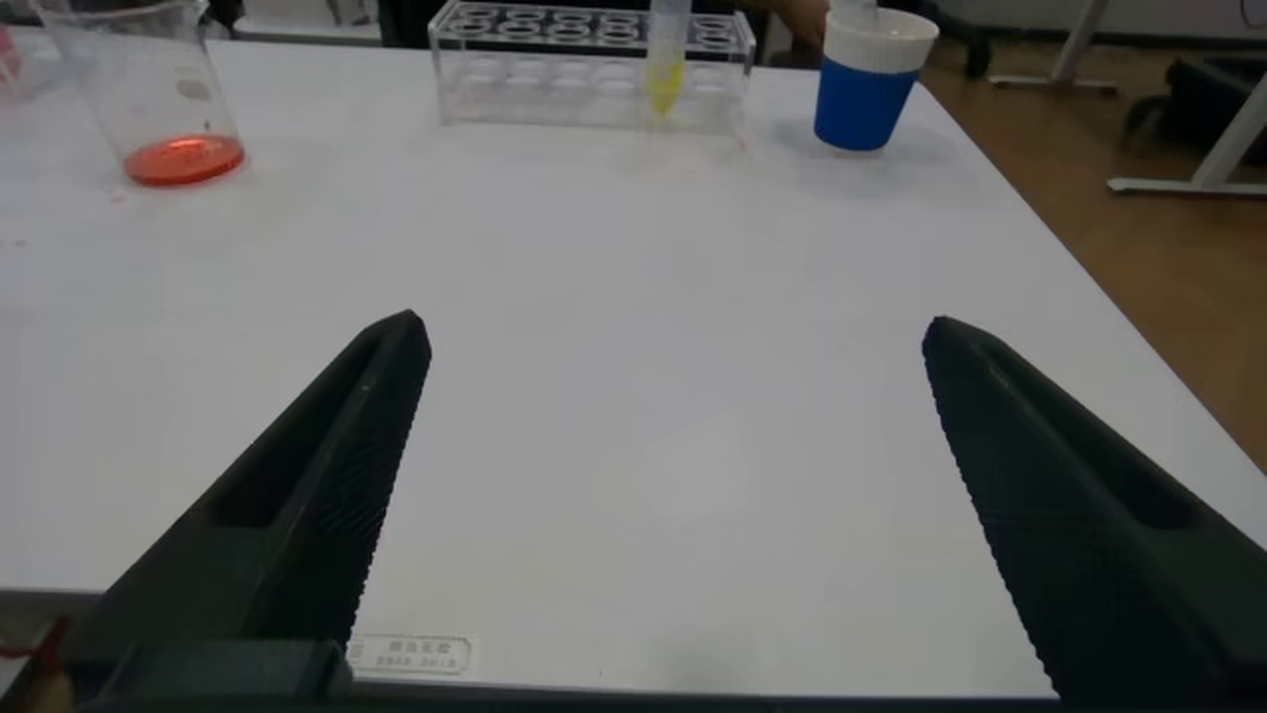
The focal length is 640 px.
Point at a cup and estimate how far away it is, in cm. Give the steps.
Pixel: (874, 50)
Edges: (822, 72), (912, 85)
Size in the image = √((912 - 822)² + (85 - 72)²) = 91 px
True size ≈ 6.4 cm
Distance = focal length · true size / size in the image = 640 · 6.4 / 91 = 45.0 cm
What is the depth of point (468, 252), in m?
0.383
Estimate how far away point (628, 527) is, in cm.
25.1
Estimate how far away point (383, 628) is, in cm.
21.9
